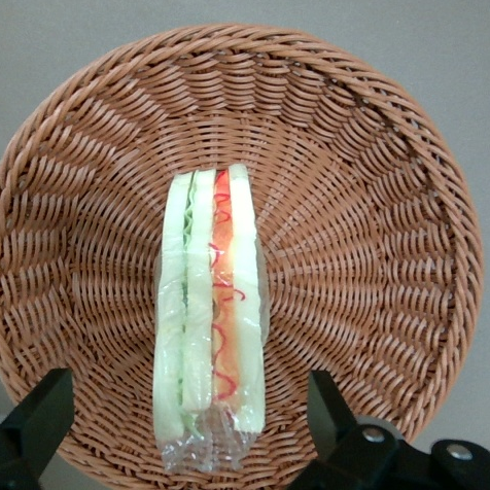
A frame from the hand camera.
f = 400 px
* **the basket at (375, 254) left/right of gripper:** right
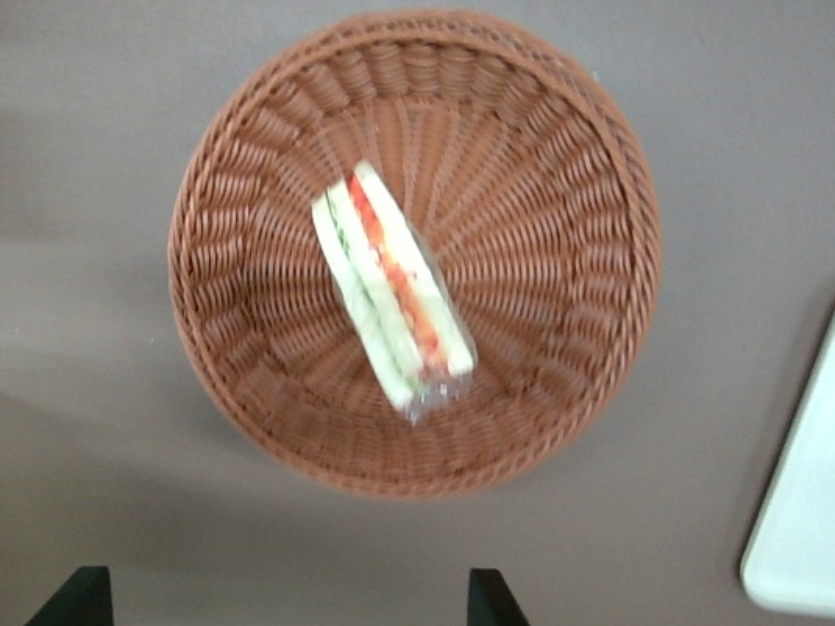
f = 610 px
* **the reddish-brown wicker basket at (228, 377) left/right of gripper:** left
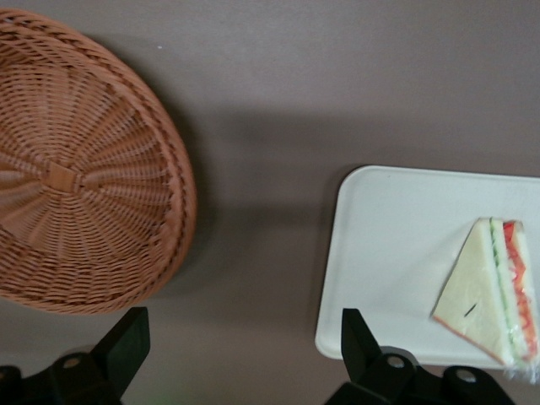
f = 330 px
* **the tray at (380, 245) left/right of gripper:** right
